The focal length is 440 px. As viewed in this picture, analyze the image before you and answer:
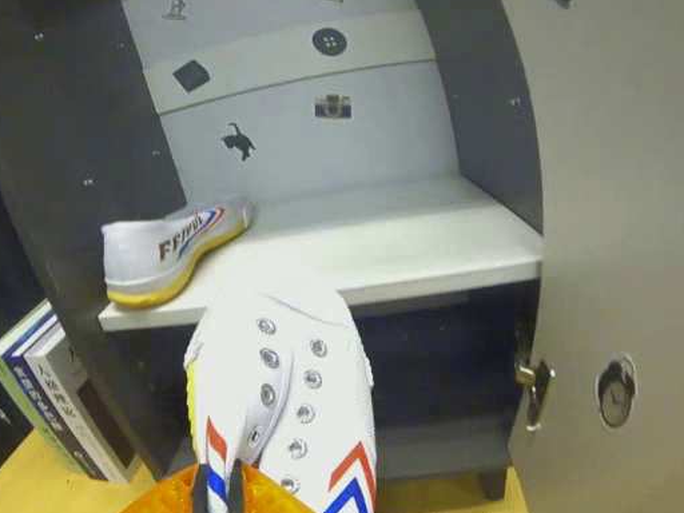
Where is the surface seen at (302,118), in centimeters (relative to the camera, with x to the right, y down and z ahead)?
(-3.7, -18.1, 47.7)

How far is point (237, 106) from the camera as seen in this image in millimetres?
468

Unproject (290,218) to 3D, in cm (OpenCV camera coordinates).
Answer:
(-5.3, -4.6, 46.0)

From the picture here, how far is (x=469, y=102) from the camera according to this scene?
0.397 m

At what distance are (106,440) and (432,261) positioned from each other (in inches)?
17.64

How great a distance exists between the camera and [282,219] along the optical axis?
18.13 inches

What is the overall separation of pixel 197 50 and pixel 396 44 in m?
0.226

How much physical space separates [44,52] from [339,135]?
0.324 metres

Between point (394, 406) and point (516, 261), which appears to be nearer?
point (516, 261)

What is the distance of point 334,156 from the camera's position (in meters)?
0.497

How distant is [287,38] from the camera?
0.439 meters

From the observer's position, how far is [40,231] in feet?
0.829

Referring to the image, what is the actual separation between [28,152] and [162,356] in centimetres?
25.8

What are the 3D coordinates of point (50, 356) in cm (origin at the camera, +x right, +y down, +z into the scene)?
(-30.8, 12.1, 38.2)

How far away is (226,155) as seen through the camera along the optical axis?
19.36 inches

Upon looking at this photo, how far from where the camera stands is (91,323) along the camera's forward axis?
0.979ft

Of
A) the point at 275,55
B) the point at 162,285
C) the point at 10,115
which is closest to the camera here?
the point at 10,115

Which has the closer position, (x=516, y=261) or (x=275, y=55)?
(x=516, y=261)

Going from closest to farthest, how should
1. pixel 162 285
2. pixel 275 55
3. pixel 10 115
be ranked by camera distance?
pixel 10 115, pixel 162 285, pixel 275 55

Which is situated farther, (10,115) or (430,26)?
(430,26)

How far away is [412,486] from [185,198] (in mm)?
481

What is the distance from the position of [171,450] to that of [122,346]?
5.84 inches

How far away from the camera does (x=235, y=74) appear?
0.453 meters
